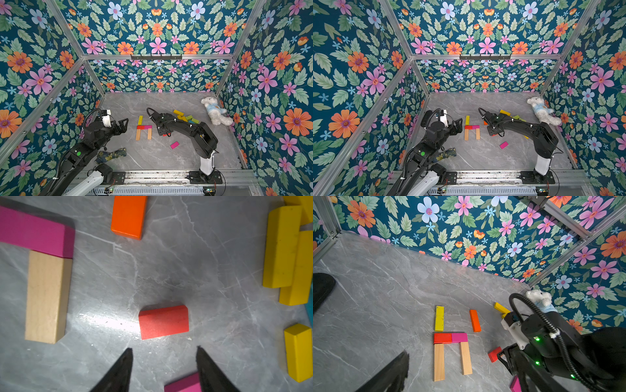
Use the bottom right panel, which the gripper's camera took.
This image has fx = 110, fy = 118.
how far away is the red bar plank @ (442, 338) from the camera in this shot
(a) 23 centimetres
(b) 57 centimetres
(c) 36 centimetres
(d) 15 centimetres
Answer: (c)
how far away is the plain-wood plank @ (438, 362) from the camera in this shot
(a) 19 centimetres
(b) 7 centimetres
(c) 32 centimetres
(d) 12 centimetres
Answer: (c)
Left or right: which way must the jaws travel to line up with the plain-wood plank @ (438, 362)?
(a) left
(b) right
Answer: (a)
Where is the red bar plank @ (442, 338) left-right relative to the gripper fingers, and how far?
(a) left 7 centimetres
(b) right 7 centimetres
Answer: (a)
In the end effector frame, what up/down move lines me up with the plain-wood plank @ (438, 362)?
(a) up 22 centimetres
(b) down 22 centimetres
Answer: (b)
